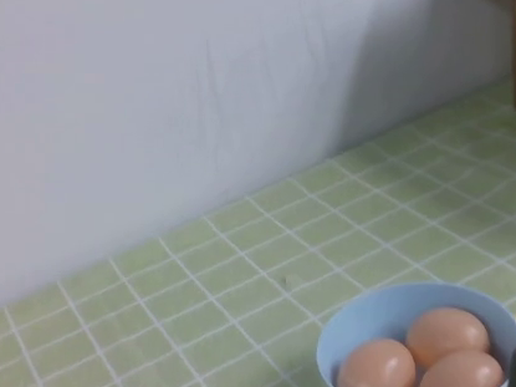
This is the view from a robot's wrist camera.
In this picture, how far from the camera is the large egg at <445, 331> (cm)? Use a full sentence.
The distance between the lens and the large egg at <445, 331> is 47.1 cm.
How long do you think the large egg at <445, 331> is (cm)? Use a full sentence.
The object referred to as the large egg at <445, 331> is roughly 4.9 cm long.
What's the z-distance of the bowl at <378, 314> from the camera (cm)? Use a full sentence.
Seen from the camera, the bowl at <378, 314> lies at a depth of 50.6 cm.
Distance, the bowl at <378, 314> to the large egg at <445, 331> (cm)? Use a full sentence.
Measured point to point, the bowl at <378, 314> and the large egg at <445, 331> are 5.2 cm apart.
